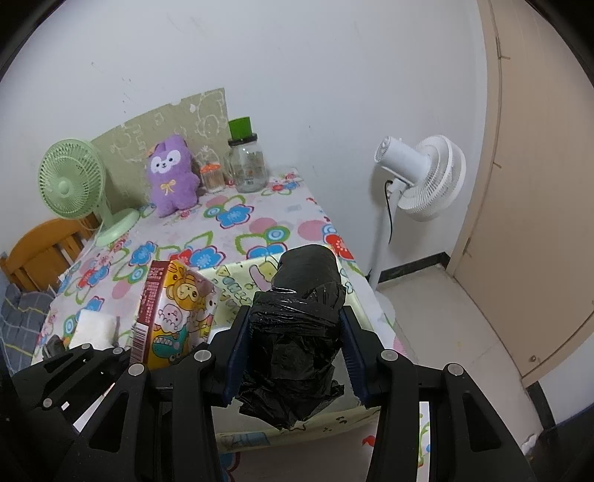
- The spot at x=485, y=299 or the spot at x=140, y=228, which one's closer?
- The spot at x=140, y=228.
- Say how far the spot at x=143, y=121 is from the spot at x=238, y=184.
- 36.8 cm.
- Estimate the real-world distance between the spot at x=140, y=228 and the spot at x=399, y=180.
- 74.0 cm.
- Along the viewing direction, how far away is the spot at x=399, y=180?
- 60.6 cm.
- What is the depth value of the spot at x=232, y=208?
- 50.1 cm.
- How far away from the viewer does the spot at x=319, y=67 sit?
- 48.6 cm.
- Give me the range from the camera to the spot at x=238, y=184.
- 53.5 cm.
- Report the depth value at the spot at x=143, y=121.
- 46.2 cm.
